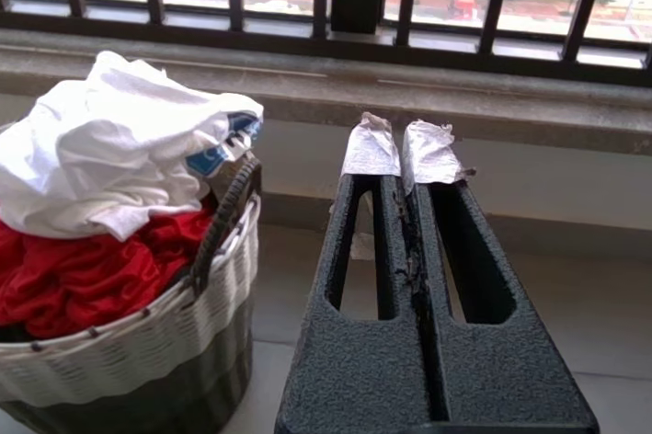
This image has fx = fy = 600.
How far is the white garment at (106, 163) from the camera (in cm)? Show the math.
Real span ≈ 19.4 cm
Edge pixels: (32, 233), (188, 88)
Span in pixels = sqrt((188 - 32)^2 + (233 - 88)^2) = 213 px
Depth = focal length * real span / span in pixels = 600 * 19.4 / 213 = 54.6 cm
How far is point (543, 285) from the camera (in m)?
1.00
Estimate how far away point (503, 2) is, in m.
0.86
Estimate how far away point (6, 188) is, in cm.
53.5
